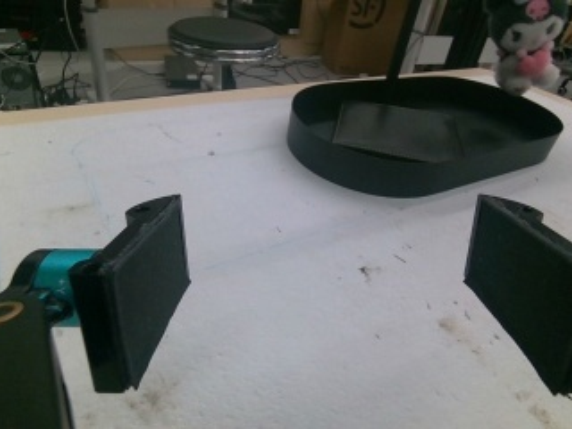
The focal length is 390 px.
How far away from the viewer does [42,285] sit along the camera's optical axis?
0.252ft

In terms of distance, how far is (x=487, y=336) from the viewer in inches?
7.63

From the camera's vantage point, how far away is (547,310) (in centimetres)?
7.4

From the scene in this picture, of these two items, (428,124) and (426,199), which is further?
(428,124)

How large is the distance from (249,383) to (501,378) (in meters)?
0.12

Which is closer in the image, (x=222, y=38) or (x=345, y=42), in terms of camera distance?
(x=222, y=38)

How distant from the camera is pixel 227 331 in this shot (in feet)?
0.59

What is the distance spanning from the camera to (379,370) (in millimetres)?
172

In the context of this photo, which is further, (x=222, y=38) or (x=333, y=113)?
(x=222, y=38)

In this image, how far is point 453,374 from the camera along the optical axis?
17.4 centimetres

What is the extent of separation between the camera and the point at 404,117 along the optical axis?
372 mm

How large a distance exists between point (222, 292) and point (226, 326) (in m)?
0.02

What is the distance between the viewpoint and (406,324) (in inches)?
7.66

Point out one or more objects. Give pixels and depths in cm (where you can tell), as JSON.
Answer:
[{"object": "toy", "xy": [526, 42]}, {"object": "tray", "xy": [413, 168], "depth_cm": 27.1}]

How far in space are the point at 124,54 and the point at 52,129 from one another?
2292mm

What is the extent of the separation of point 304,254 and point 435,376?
0.09 meters

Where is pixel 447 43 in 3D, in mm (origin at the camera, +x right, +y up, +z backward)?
(890, 939, -2107)

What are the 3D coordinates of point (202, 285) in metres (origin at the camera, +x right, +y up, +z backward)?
(-0.043, -0.036, -0.200)
